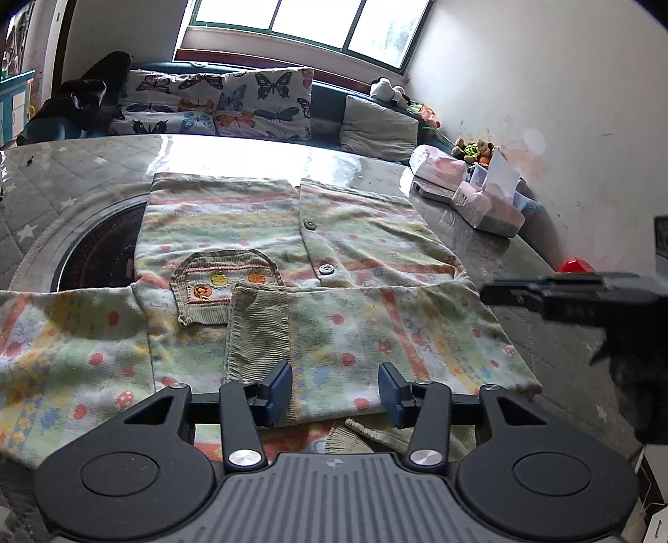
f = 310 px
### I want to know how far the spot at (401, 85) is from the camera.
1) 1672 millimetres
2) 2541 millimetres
2

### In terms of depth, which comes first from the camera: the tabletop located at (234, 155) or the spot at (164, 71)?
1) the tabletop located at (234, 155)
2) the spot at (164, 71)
1

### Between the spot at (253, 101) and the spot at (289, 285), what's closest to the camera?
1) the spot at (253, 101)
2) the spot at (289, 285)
2

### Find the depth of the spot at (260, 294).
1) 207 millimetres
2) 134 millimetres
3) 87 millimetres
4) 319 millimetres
1

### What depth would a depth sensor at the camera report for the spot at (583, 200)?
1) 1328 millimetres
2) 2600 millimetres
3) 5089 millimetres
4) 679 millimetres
1

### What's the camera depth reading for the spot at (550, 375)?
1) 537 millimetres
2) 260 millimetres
2

